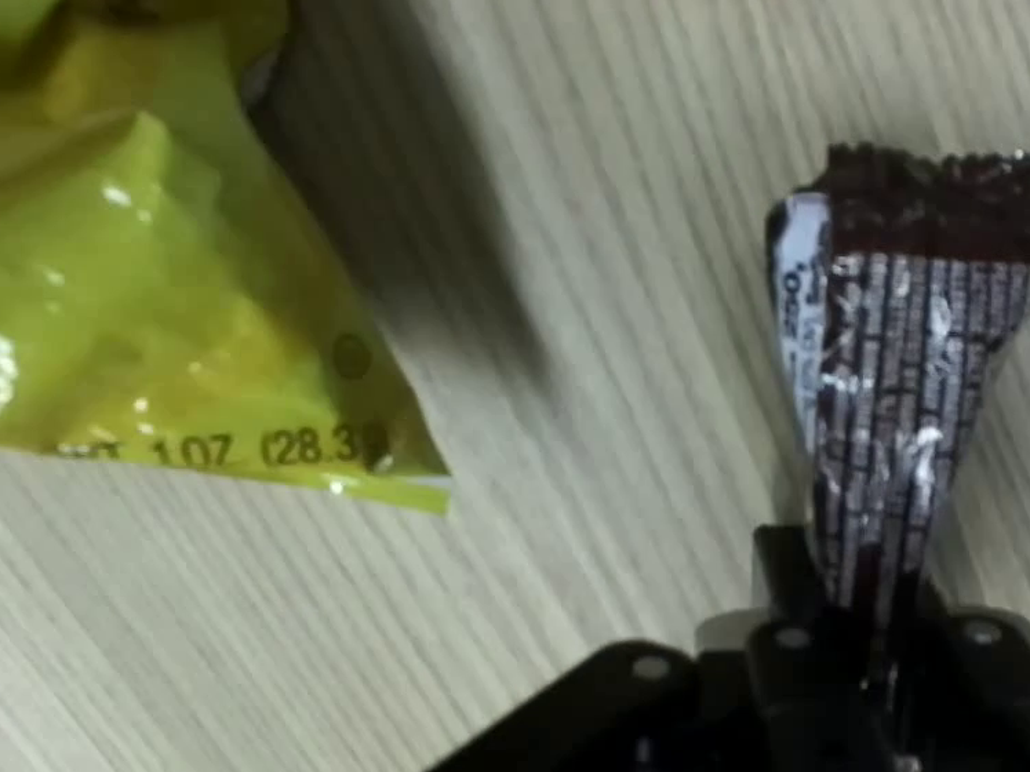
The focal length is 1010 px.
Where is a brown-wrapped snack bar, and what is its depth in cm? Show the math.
Pixel: (906, 357)
Edges: (774, 308), (981, 400)
Apparent size = √((981 - 774)² + (400 - 308)²) = 227 px
Real size ≈ 2.7 cm
Distance from the camera = focal length · real size / apparent size = 1010 · 2.7 / 227 = 12.0 cm
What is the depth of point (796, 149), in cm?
16.0
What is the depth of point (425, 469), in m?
0.150
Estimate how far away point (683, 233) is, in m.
0.167
